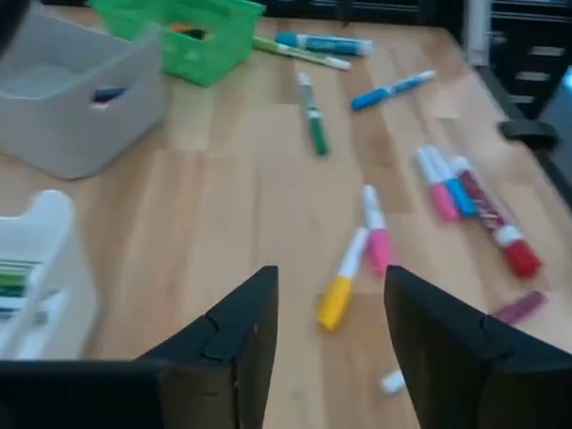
### Find the left/right offset of the marker at pixel (335, 303) relative to the tips of the gripper. I need it in centimeters. Answer in JSON. Count right as positive.
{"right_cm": 1.3}

### how much further does the gripper need to advance to be level with the marker at pixel (335, 303)
I need it in centimeters. Answer in JSON.
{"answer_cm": 11.8}

### tcp to the white bin at pixel (28, 112) along the approach axis, how far
I need it in centimeters. Answer in JSON.
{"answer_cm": 16.5}

### lateral delta fingertips to the white bin at pixel (28, 112)
I need it in centimeters. Answer in JSON. Use signs: + is right.
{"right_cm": -19.1}

